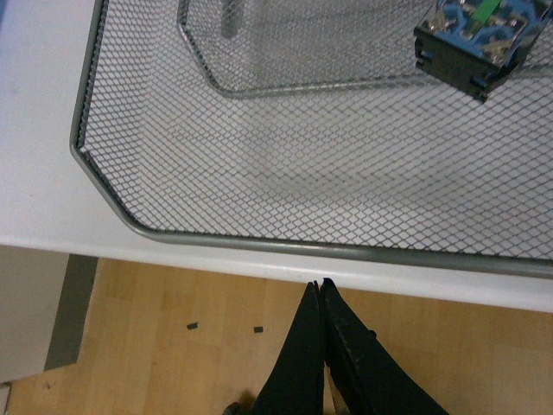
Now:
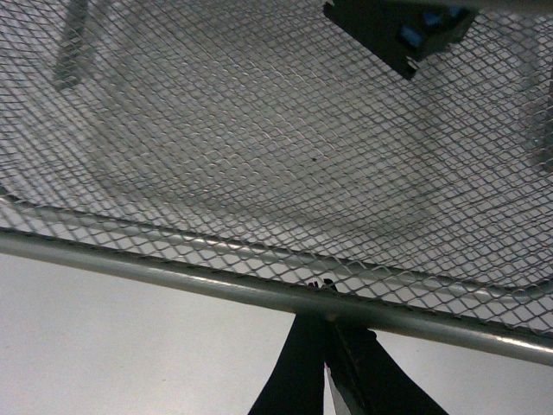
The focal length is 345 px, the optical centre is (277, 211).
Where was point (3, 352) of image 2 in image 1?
[210, 211]
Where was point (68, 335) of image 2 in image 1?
[251, 194]
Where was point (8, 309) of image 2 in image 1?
[208, 184]
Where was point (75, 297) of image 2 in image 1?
[253, 168]
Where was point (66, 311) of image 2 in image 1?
[248, 178]
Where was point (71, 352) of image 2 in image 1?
[255, 204]
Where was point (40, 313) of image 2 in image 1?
[230, 183]
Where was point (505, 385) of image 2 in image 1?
out of view
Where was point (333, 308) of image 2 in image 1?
on the gripper
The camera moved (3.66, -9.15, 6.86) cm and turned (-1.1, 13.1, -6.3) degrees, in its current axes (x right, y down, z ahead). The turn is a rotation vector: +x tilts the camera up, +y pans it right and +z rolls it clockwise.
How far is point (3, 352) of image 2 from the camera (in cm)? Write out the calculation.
Match in image 1: (210, 211)
Lens distortion: small
Without the rotation = (210, 211) rotated by (1.1, -13.1, 6.3) degrees = (124, 192)
Parallax in y = 192 − 352 = -160 px
Pixels from centre = 192 − 211 = -19 px
Depth = (focal length × move down − pixels from centre × move ahead) ÷ parallax = (345 × (-9.15) − (-19) × 6.86) ÷ (-160) = (-3156.75 − (-130.34)) ÷ (-160) = -3026.41 ÷ (-160) = 18.9 cm
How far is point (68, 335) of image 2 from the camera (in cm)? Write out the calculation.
Match in image 1: (251, 194)
Lens distortion: small
Without the rotation = (251, 194) rotated by (1.1, -13.1, 6.3) degrees = (171, 179)
Parallax in y = 179 − 335 = -156 px
Pixels from centre = 179 − 211 = -32 px
Depth = (focal length × move down − pixels from centre × move ahead) ÷ parallax = (345 × (-9.15) − (-32) × 6.86) ÷ (-156) = (-3156.75 − (-219.52)) ÷ (-156) = -2937.23 ÷ (-156) = 18.8 cm
